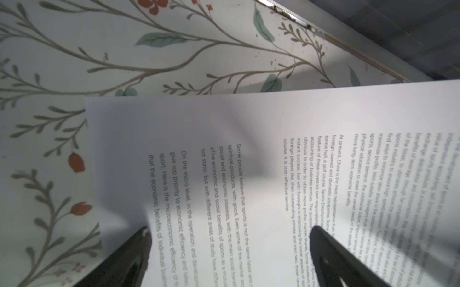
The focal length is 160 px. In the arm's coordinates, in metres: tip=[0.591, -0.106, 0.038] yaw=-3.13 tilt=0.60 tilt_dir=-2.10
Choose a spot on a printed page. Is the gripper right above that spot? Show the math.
Printed page: at (248, 149)
Spot straight below the gripper: (220, 224)
Error right in the image ≈ 0.019 m
Error up in the image ≈ 0.048 m
Image right, in the arm's axes = (cos(yaw), sin(yaw)) = (cos(-3.13), sin(-3.13)) = (-1.000, -0.012)
Image up, in the arm's axes = (-sin(yaw), cos(yaw)) = (0.012, -1.000)
Move = error right × image right + error up × image up = 0.019 × (-1.000, -0.012) + 0.048 × (0.012, -1.000) = (-0.018, -0.048) m
New position = tip + move = (0.591, -0.106) + (-0.018, -0.048) = (0.573, -0.154) m
Distance to move = √((-0.018)² + (-0.048)²) = 0.051 m
Lined up (within 0.02 m)? 0.051 ≥ 0.02, so no
